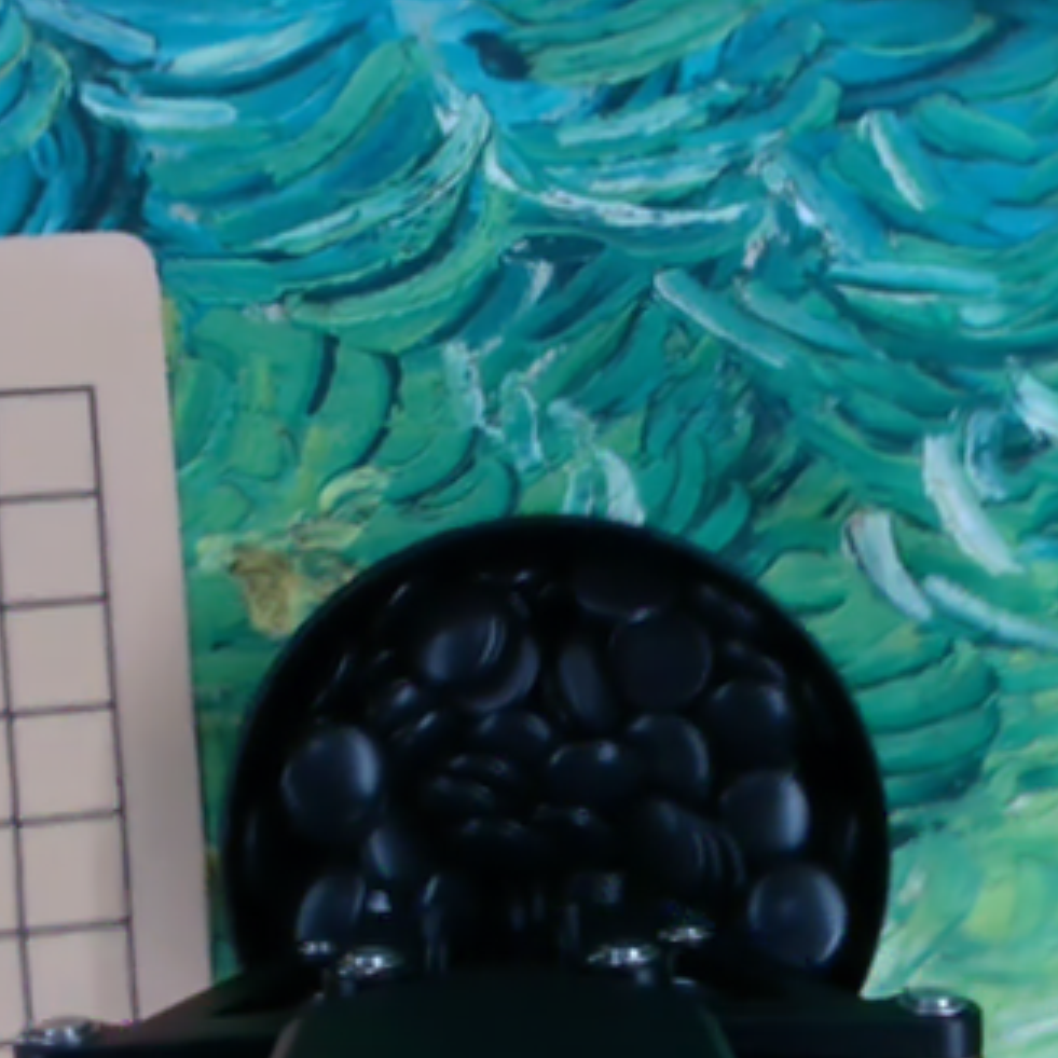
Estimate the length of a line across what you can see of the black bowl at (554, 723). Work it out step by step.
Real span ≈ 12.3 cm
Edge pixels: (247, 736), (871, 759)
Apparent span = √((871 − 247)² + (759 − 736)²) = 624 px
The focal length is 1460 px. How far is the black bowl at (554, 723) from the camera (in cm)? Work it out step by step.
Depth = focal length × real span ÷ apparent span = 1460 × 12.3 ÷ 624 = 28.8 cm
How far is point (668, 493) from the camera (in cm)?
33.3
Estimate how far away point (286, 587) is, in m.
0.328
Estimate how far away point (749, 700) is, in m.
0.294
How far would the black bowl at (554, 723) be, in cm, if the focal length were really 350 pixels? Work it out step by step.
Depth = focal length × real span ÷ apparent span = 350 × 12.3 ÷ 624 = 6.9 cm
